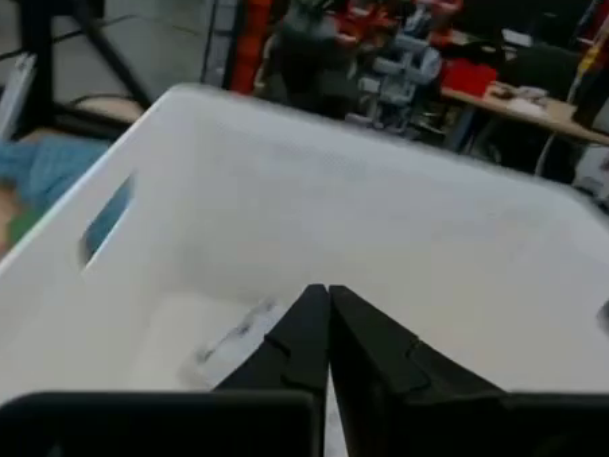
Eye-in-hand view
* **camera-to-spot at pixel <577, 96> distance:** 2316 millimeters
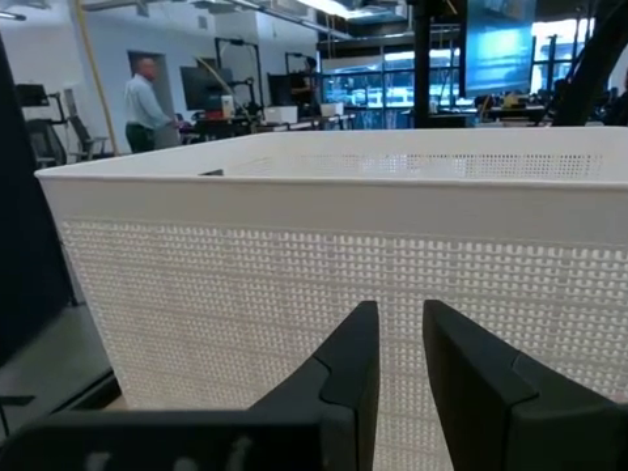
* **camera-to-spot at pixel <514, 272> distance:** 164 millimeters
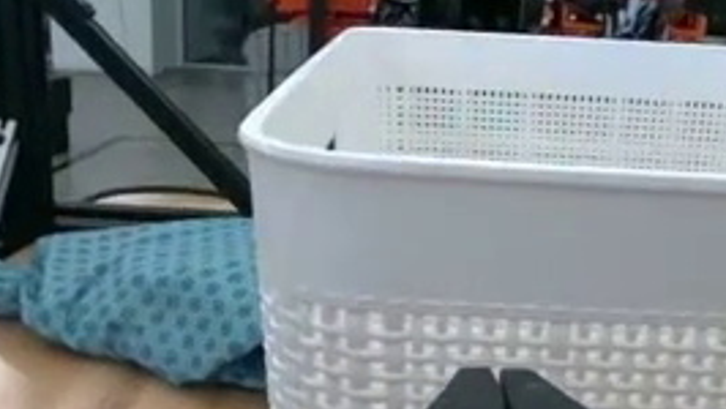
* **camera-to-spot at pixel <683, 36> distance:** 2232 millimeters
